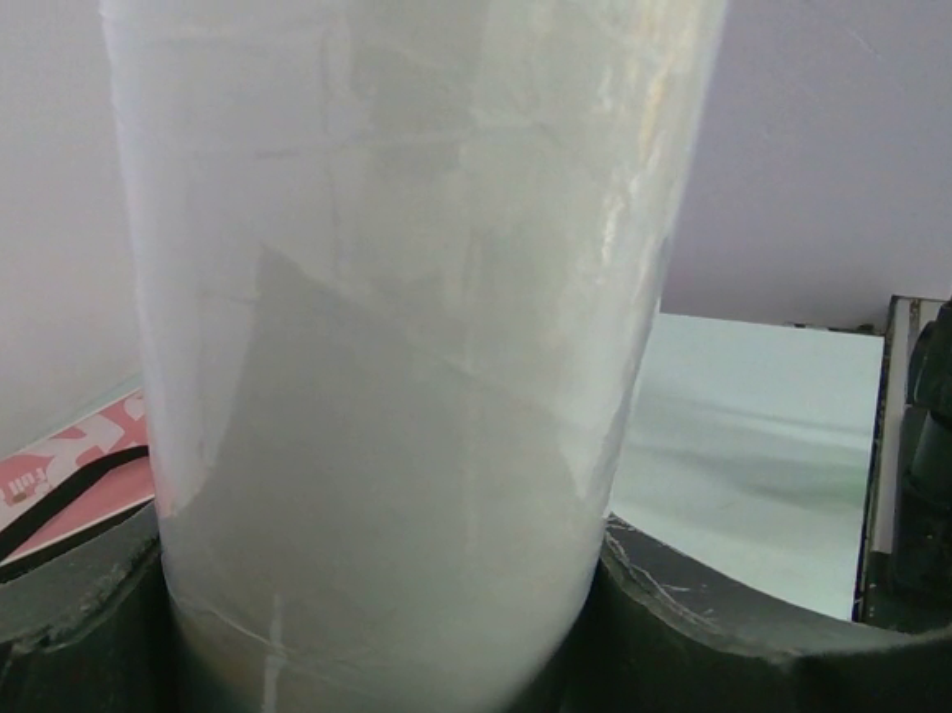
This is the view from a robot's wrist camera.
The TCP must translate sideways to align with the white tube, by 0.3 cm right.
